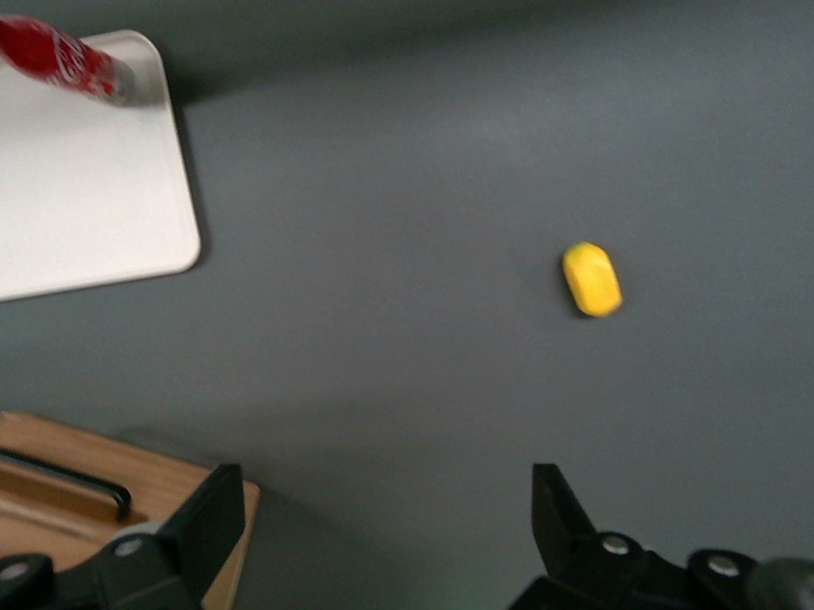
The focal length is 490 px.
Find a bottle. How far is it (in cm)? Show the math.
Position in the image: (48, 56)
Endpoints: (51, 83), (73, 38)
Span in pixels = sqrt((73 - 51)**2 + (83 - 38)**2) = 50 px
Actual span ~ 4.8 cm
Distance from the camera = focal length * actual span / span in pixels = 490 * 4.8 / 50 = 47.0 cm
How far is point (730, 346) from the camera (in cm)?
57.4
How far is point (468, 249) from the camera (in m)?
0.57
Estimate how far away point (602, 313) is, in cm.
54.6
